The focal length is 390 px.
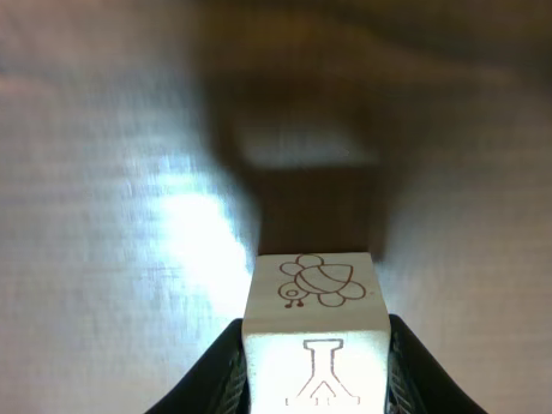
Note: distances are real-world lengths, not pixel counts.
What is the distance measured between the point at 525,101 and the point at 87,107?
9.8 cm

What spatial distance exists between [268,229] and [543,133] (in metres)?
0.070

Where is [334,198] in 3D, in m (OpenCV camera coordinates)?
(0.015, -0.002, 0.097)

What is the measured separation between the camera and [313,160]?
0.092 metres

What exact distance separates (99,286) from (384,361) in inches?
3.14

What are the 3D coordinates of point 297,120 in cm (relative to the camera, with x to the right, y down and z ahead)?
(0.5, -1.9, 8.8)

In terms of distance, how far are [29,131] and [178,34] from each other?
0.135ft

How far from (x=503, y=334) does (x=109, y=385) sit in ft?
0.420

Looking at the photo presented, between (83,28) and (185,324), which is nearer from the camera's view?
(83,28)

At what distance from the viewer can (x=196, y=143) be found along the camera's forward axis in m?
0.091

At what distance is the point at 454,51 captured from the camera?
3.11 inches

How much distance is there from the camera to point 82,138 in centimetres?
9.2

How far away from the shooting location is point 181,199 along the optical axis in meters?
0.098

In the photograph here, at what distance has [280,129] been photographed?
8.9cm

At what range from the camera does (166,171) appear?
0.095 meters

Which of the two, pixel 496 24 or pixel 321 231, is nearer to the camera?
pixel 496 24

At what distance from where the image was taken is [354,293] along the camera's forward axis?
8.6cm

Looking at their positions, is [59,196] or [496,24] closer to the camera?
[496,24]

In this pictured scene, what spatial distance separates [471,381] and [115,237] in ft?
0.399

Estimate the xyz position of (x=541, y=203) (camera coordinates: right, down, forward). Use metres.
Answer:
(0.069, -0.001, 0.095)

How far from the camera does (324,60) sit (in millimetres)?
81
